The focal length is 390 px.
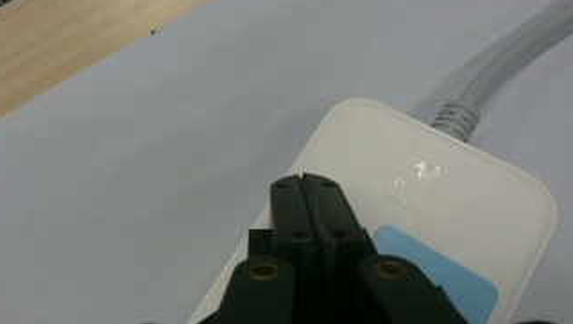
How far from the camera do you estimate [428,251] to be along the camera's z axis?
10.6 cm

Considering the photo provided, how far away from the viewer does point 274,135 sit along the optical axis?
6.20 inches

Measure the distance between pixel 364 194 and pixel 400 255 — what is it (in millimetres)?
20

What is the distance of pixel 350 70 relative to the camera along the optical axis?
0.165 metres

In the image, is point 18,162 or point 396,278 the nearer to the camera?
point 396,278

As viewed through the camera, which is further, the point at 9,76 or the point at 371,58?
the point at 9,76

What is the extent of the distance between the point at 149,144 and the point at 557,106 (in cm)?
16.0

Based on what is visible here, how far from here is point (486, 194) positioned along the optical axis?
0.110 m

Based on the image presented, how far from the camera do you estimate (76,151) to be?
16.6cm

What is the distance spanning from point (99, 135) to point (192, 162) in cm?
4.6

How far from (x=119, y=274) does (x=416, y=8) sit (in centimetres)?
16.5

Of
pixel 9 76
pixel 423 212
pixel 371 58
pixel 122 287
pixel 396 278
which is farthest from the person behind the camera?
pixel 9 76

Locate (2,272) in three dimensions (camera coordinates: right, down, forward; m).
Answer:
(-0.115, 0.045, 0.149)

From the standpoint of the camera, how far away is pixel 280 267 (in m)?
0.072

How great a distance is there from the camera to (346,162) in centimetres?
11.8

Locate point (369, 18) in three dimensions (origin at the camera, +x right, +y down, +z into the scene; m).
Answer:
(0.036, -0.062, 0.173)

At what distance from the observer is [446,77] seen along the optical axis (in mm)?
158
